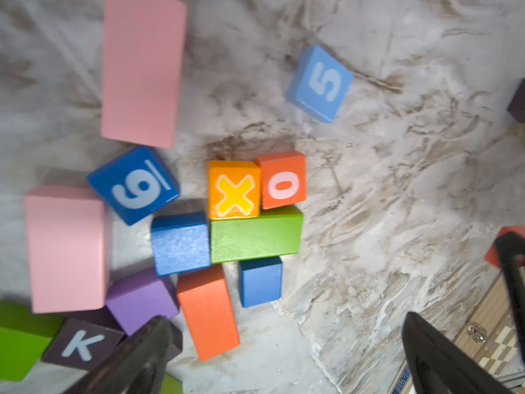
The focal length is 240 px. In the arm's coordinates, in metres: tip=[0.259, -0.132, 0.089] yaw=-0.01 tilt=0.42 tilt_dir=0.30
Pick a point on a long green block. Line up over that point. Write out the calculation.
Long green block: at (267, 236)
Where the gripper would land: (247, 247)
Error right in the image ≈ 0.013 m
Error up in the image ≈ 0.005 m
Image right, in the arm's axes = (cos(yaw), sin(yaw)) = (cos(-0.01), sin(-0.01)) = (1.000, -0.010)
Image up, in the arm's axes = (-sin(yaw), cos(yaw)) = (0.010, 1.000)
Move = error right * image right + error up * image up = 0.013 * (1.000, -0.010) + 0.005 * (0.010, 1.000) = (0.013, 0.005) m
Goal = tip + move = (0.259, -0.132) + (0.013, 0.005) = (0.272, -0.127) m
Length of the move = sqrt(0.013^2 + 0.005^2) = 0.014 m
Lined up before the move (within 0.02 m)? 0.014 < 0.02, so yes
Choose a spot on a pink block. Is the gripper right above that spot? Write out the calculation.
Pink block: at (146, 16)
Where the gripper would land: (247, 247)
Error right in the image ≈ -0.036 m
Error up in the image ≈ 0.112 m
Image right, in the arm's axes = (cos(yaw), sin(yaw)) = (cos(-0.01), sin(-0.01)) = (1.000, -0.010)
Image up, in the arm's axes = (-sin(yaw), cos(yaw)) = (0.010, 1.000)
Move = error right * image right + error up * image up = -0.036 * (1.000, -0.010) + 0.112 * (0.010, 1.000) = (-0.035, 0.112) m
Goal = tip + move = (0.259, -0.132) + (-0.035, 0.112) = (0.224, -0.020) m
Length of the move = sqrt((-0.035)^2 + 0.112^2) = 0.117 m
Lined up (within 0.02 m)? 0.117 >= 0.02, so no
